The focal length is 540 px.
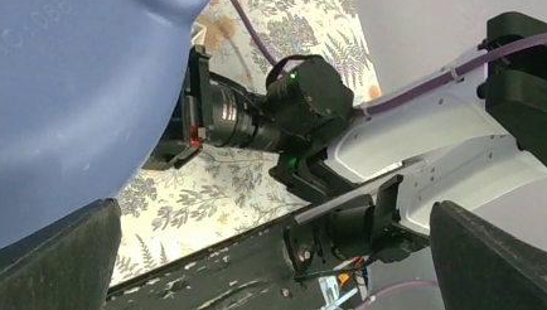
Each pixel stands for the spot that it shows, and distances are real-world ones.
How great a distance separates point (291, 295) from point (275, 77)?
0.270 metres

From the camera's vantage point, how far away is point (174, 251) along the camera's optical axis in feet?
1.778

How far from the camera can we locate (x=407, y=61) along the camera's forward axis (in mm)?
950

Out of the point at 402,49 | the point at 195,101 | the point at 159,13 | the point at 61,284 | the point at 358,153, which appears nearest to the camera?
the point at 61,284

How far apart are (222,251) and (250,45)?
267mm

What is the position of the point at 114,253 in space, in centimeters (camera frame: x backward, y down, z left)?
(-14.8, 2.7, 4.3)

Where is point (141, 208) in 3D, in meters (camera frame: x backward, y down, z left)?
(-0.524, 0.051, 0.126)

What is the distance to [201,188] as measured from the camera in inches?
23.00

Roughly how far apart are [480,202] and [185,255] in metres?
0.299

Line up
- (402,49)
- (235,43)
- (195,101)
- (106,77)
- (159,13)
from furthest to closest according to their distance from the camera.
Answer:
1. (402,49)
2. (235,43)
3. (195,101)
4. (159,13)
5. (106,77)

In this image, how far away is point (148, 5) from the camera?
0.716ft

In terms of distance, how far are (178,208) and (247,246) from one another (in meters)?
0.101

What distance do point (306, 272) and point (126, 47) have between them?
497mm

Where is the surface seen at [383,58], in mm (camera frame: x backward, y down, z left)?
(-944, -169, -193)

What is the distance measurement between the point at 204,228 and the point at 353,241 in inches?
7.92

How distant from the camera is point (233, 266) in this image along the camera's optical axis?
592 mm

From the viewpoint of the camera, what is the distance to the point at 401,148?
0.487 meters

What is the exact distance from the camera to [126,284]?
501mm

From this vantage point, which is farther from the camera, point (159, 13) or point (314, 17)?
point (314, 17)

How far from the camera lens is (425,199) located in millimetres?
561

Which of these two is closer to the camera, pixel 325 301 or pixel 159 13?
pixel 159 13

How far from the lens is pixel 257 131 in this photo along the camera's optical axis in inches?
20.00
